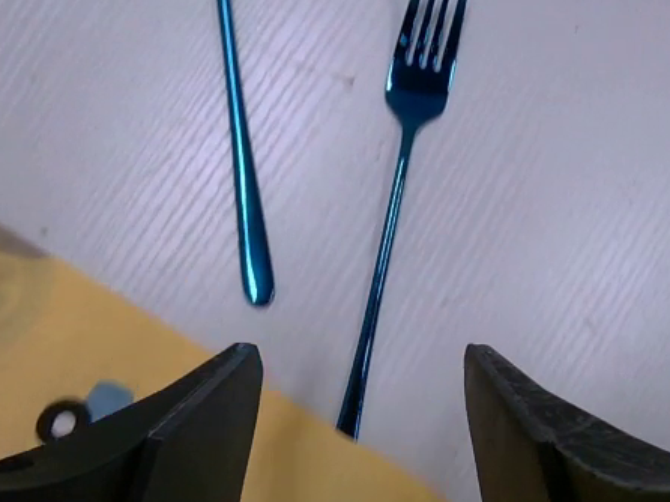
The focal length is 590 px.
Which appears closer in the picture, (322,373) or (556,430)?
(556,430)

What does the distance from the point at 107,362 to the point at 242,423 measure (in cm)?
9.4

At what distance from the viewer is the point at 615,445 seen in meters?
0.08

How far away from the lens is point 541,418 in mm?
90

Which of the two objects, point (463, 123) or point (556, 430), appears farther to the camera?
point (463, 123)

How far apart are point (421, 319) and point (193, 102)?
0.371 feet

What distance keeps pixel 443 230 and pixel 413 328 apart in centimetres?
3.8

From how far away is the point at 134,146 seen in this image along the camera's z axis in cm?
21.6

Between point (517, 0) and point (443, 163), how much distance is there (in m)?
0.07

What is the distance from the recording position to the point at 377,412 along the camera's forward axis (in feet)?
0.69

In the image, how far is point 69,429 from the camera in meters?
0.20

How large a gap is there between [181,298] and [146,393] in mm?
35

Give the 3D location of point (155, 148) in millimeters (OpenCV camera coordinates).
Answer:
(-63, -36, 216)

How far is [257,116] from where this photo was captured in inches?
8.59

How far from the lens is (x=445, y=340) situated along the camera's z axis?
21.3 cm

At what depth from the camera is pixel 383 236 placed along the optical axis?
214 mm

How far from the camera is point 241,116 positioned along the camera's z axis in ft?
0.71

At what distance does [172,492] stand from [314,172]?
145 millimetres

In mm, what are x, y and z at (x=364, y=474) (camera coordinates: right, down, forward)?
(11, 81, 208)

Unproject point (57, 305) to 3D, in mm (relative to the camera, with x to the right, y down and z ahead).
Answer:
(-95, 19, 209)

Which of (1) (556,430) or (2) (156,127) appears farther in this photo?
(2) (156,127)
